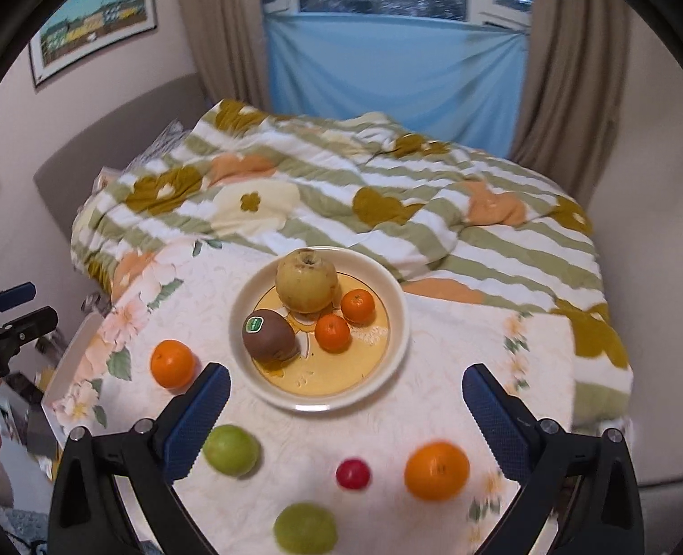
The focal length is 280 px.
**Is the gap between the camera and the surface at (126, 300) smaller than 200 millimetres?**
No.

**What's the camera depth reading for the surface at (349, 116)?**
Approx. 1350 millimetres.

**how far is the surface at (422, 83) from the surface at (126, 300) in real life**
Approx. 1438 millimetres.

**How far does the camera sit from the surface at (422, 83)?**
Approx. 1072 millimetres.

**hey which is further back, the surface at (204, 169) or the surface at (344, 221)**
The surface at (204, 169).

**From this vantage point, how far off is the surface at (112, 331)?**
Approx. 319 millimetres.

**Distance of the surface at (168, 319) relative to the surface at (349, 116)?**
Approx. 1424 millimetres.

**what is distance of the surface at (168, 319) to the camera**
Approx. 332 millimetres.

